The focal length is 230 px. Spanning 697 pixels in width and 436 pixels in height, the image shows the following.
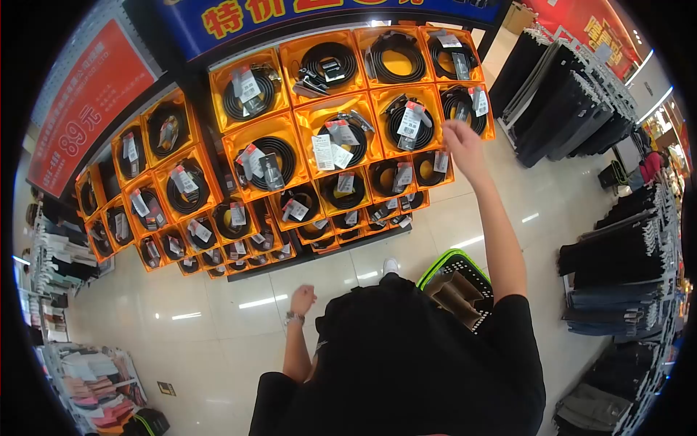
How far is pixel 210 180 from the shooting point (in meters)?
0.410

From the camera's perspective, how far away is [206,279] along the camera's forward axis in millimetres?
1471

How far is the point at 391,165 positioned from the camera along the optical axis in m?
0.669

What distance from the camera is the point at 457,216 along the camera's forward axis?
1.651m

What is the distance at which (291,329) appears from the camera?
1.776 feet

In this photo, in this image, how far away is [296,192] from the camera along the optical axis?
0.683 metres

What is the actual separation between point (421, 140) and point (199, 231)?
28.65 inches

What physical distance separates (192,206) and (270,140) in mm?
247

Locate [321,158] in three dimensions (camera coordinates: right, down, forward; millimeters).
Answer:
(-72, -137, 429)

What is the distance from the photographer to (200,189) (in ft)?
1.348

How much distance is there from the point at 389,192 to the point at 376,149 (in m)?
0.280

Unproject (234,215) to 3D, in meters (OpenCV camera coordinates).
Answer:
(-0.386, -0.036, 0.634)

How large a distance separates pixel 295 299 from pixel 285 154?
0.419 meters

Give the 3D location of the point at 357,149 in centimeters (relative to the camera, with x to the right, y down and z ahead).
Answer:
(0.0, -15.6, 43.6)

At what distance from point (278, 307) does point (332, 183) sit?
1165 mm

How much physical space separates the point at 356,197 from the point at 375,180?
0.262 feet

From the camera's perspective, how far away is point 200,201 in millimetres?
418

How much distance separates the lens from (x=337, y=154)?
0.428 m
